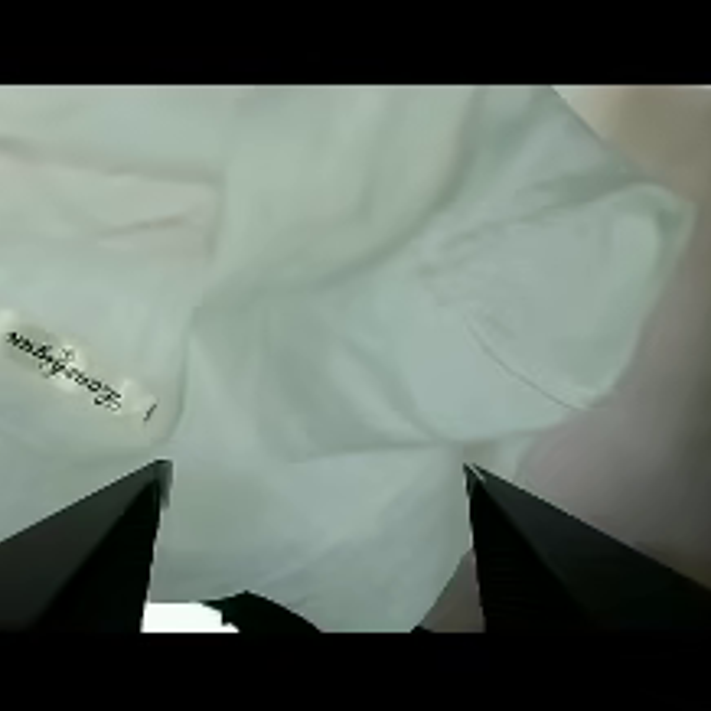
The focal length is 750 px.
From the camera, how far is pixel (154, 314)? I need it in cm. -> About 27.4 cm.
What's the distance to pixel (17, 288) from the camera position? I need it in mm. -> About 268 mm.
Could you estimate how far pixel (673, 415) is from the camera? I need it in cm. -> About 30.0 cm.
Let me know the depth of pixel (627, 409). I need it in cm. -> About 29.8 cm.
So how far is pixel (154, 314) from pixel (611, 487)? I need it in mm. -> About 191 mm.
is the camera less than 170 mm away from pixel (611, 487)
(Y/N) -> N.
